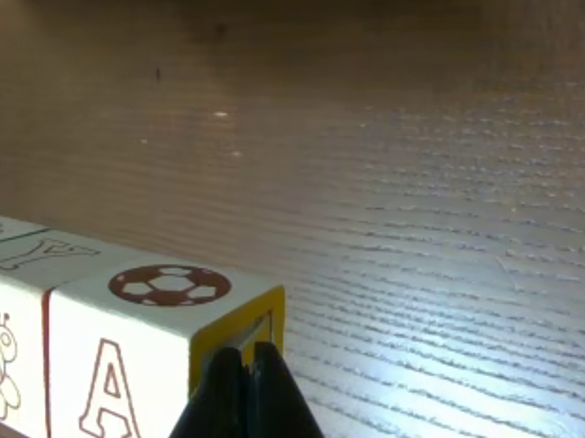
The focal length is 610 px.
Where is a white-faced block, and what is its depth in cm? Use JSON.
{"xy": [144, 318], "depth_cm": 9.9}
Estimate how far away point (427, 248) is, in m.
0.210
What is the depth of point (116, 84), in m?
0.283
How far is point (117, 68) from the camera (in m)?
0.283
